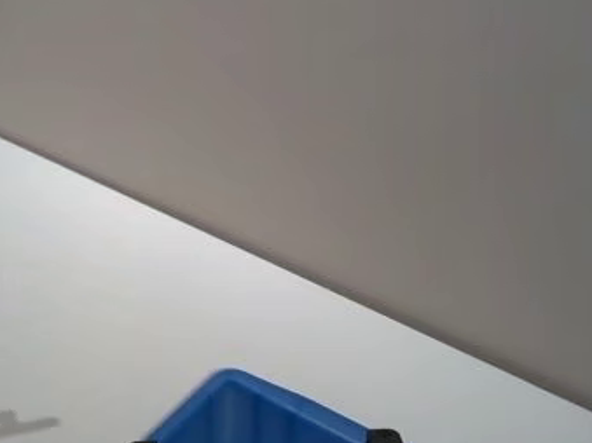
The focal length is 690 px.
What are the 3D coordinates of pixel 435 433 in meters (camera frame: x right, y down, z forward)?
(0.093, 0.141, 0.453)

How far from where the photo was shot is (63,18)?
64.9 centimetres

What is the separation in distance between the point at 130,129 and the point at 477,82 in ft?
1.124

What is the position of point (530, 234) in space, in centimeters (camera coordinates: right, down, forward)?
(15.4, 1.0, 46.7)

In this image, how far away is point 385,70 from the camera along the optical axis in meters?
0.483

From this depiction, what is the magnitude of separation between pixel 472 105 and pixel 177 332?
0.867ft

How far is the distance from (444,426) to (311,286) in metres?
0.168

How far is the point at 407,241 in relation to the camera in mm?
526

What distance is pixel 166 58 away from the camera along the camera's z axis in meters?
0.594

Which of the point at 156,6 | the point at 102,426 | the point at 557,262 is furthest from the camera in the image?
the point at 156,6

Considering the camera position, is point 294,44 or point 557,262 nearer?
point 557,262

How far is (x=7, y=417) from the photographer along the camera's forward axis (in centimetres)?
43.3

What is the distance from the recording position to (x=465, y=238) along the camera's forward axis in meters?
0.497

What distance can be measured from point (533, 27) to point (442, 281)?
0.190 meters

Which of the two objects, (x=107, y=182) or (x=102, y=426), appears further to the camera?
(x=107, y=182)

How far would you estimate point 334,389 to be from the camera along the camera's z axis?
1.579ft

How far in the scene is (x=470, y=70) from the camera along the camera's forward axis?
0.450 m

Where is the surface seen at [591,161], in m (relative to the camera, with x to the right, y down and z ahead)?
(0.175, -0.035, 0.428)

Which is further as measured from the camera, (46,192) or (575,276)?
(46,192)

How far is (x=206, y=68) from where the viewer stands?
1.878ft

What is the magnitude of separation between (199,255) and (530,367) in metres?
0.283

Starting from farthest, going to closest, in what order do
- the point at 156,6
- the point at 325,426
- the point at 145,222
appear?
the point at 145,222 > the point at 156,6 > the point at 325,426

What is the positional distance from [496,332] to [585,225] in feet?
0.356
